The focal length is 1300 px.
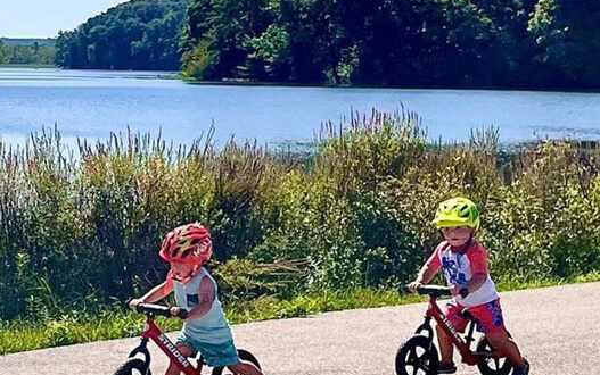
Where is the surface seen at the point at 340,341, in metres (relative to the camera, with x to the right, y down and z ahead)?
(0.33, 1.26, 10.75)

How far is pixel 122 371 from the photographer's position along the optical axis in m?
7.61

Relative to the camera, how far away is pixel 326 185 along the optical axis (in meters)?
16.7

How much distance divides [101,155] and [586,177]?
6504 mm

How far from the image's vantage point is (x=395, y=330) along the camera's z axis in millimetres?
11266

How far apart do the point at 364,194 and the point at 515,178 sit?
8.49 ft

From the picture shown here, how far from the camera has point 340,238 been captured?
15733 millimetres

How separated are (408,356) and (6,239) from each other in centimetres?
710

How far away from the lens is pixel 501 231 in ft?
54.2

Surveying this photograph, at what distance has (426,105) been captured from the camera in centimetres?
5818

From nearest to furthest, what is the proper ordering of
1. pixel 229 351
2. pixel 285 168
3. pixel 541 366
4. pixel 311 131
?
pixel 229 351
pixel 541 366
pixel 285 168
pixel 311 131

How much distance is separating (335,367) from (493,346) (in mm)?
1354

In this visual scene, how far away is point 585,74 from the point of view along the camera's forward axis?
261 feet

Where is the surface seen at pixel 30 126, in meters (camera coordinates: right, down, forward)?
(-9.43, -2.13, 45.03)

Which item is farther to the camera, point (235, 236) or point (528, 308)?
point (235, 236)

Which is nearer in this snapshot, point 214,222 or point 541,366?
point 541,366

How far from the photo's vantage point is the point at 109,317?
496 inches

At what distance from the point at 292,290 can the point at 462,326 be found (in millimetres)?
6021

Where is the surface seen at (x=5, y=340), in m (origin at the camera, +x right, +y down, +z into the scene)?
(-2.54, 1.32, 11.12)

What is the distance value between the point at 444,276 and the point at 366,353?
158cm

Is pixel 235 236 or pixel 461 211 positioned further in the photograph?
pixel 235 236

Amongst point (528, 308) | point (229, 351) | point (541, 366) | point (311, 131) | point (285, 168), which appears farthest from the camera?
point (311, 131)

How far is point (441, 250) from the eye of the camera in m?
8.69
